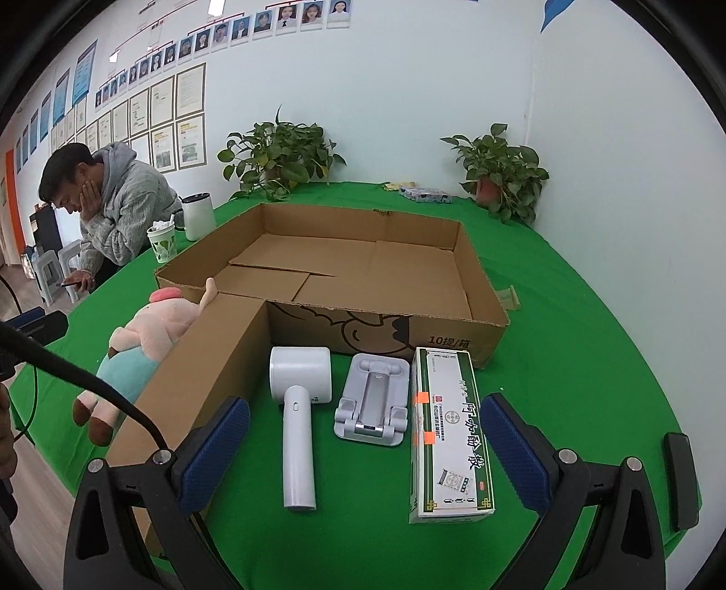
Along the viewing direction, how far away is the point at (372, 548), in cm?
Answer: about 15.8 centimetres
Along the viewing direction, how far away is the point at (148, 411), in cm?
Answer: about 15.0 centimetres
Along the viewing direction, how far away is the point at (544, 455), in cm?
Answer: about 6.3 centimetres
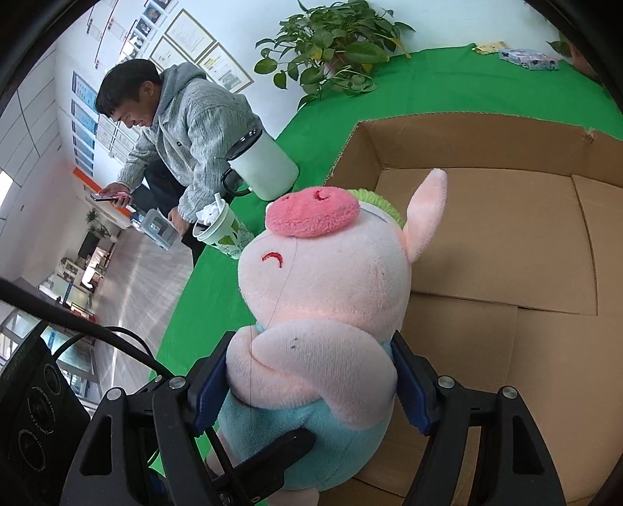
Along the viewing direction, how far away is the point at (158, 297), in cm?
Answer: about 227.5 centimetres
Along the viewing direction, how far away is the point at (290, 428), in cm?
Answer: about 8.3 centimetres
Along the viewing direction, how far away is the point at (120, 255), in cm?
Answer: about 429.0 centimetres
